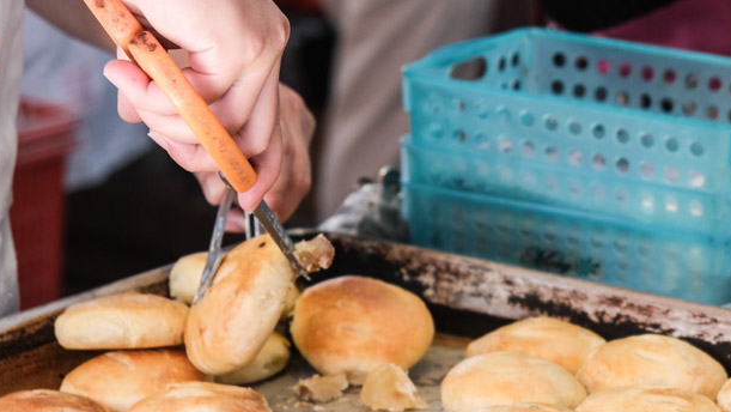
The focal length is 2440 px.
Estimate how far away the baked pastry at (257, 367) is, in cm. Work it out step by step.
Edge pixels: (216, 382), (279, 331)
True size ≈ 3.9 cm
Size in the image = √((279 - 216)² + (382 - 331)²) = 81 px
Distance = focal length · true size / size in the image = 2440 · 3.9 / 81 = 117.5 cm
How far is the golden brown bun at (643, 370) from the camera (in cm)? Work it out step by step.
Edge pixels: (580, 366), (728, 376)
True size ≈ 6.9 cm
Size in the image = √((728 - 580)² + (376 - 366)²) = 148 px
Distance = focal length · true size / size in the image = 2440 · 6.9 / 148 = 113.8 cm
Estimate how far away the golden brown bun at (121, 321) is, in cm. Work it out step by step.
Edge pixels: (54, 323), (186, 320)
True size ≈ 6.1 cm
Size in the image = √((186 - 54)² + (323 - 320)²) = 132 px
Distance = focal length · true size / size in the image = 2440 · 6.1 / 132 = 112.8 cm
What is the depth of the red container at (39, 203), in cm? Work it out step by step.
Edge pixels: (45, 103), (28, 308)
True size ≈ 17.1 cm
Size in the image = √((45 - 28)² + (308 - 103)²) = 206 px
Distance = focal length · true size / size in the image = 2440 · 17.1 / 206 = 202.5 cm
